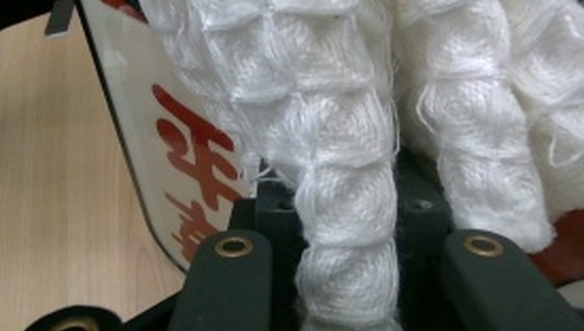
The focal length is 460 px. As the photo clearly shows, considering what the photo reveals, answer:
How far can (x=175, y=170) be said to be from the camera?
0.187m

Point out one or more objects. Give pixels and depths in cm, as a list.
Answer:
- board (153, 109): 16.8 cm
- cloth (345, 247): 7.3 cm

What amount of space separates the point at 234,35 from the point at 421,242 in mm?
47

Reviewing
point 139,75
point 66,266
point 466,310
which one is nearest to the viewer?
point 466,310

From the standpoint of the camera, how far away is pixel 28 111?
350 mm

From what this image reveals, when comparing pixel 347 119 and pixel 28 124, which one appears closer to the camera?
pixel 347 119

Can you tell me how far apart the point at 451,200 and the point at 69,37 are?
391 mm

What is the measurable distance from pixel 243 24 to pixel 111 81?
12.3cm

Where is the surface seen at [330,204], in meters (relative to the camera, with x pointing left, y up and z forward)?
(-0.006, -0.006, 0.073)

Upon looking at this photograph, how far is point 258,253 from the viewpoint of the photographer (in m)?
0.070

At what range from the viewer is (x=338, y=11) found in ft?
0.230

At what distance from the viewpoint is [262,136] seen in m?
0.080

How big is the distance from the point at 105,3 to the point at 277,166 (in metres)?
0.103

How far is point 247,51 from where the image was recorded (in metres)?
0.075

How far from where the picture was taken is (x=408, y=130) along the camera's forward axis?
0.292 ft

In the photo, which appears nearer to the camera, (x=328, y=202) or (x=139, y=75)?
(x=328, y=202)

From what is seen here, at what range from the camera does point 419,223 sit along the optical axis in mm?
78

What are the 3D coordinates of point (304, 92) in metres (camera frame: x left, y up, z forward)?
(-0.002, 0.012, 0.073)
